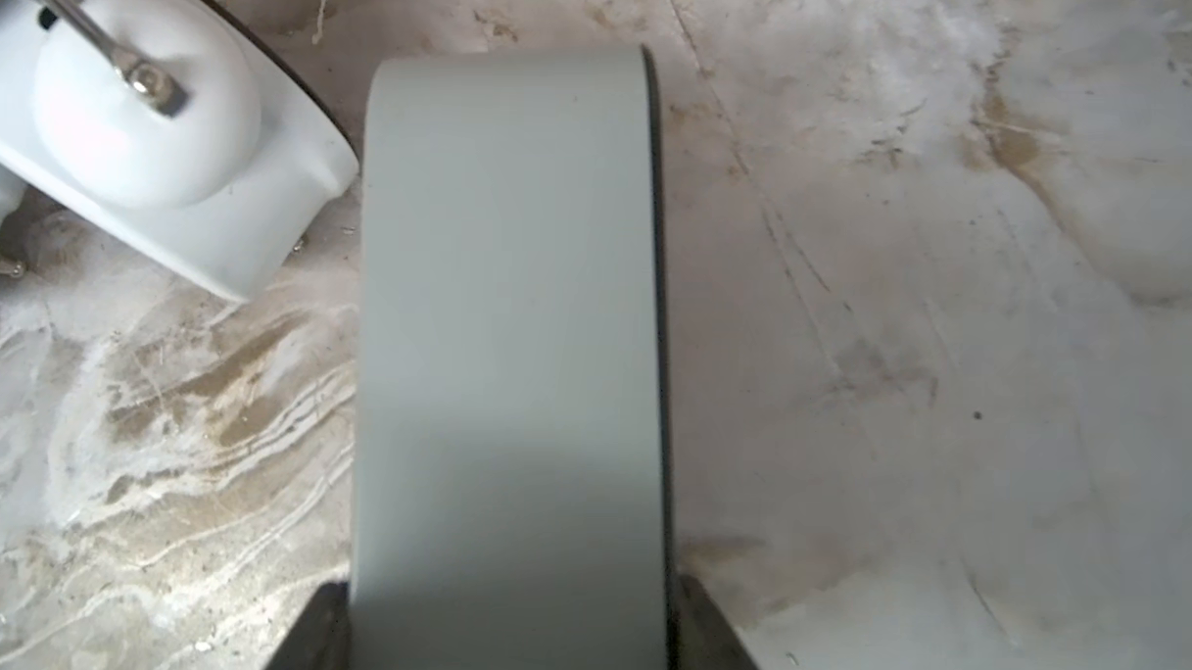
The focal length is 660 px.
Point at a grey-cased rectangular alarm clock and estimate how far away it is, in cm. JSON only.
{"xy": [505, 317], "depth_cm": 8.7}
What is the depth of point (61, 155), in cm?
11.4
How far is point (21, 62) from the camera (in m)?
0.121
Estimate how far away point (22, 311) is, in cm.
20.7
